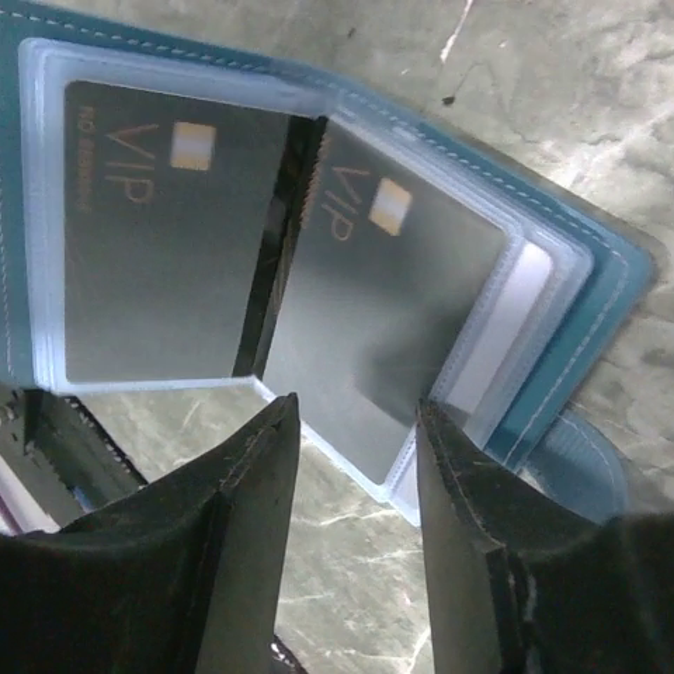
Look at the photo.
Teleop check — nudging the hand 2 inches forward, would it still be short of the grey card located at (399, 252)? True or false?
False.
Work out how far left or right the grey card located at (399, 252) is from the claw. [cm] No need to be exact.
Right by 1 centimeter.
